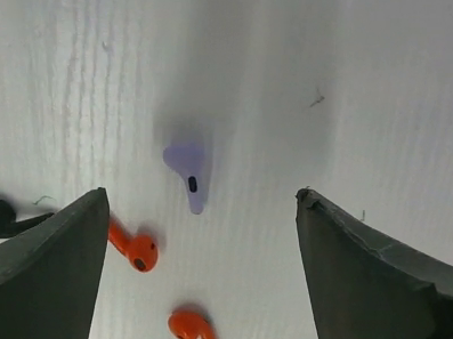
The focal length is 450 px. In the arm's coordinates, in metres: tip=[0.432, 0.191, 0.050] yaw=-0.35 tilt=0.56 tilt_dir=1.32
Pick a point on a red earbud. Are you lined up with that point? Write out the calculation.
Red earbud: pixel (188, 325)
Spot straight below the gripper: (207, 159)
Error right in the picture ≈ -0.008 m
Error up in the picture ≈ -0.082 m
Picture right, in the arm's axes = (cos(yaw), sin(yaw)) = (cos(-0.35), sin(-0.35)) = (0.939, -0.343)
Picture up, in the arm's axes = (-sin(yaw), cos(yaw)) = (0.343, 0.939)
Move = error right · picture right + error up · picture up = -0.008 · (0.939, -0.343) + (-0.082) · (0.343, 0.939) = (-0.036, -0.074) m
New position = tip + move = (0.432, 0.191) + (-0.036, -0.074) = (0.396, 0.117) m
Length of the move = √((-0.036)² + (-0.074)²) = 0.082 m
Lined up (within 0.02 m)? 0.082 ≥ 0.02, so no
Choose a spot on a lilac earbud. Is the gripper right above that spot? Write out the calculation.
Lilac earbud: pixel (183, 158)
Spot straight below the gripper: (207, 159)
Error right in the picture ≈ -0.011 m
Error up in the picture ≈ 0.000 m
Picture right, in the arm's axes = (cos(yaw), sin(yaw)) = (cos(-0.35), sin(-0.35)) = (0.939, -0.343)
Picture up, in the arm's axes = (-sin(yaw), cos(yaw)) = (0.343, 0.939)
Move = error right · picture right + error up · picture up = -0.011 · (0.939, -0.343) + 0.000 · (0.343, 0.939) = (-0.010, 0.004) m
New position = tip + move = (0.432, 0.191) + (-0.010, 0.004) = (0.422, 0.195) m
Length of the move = √((-0.010)² + 0.004²) = 0.011 m
Lined up (within 0.02 m)? 0.011 < 0.02, so yes
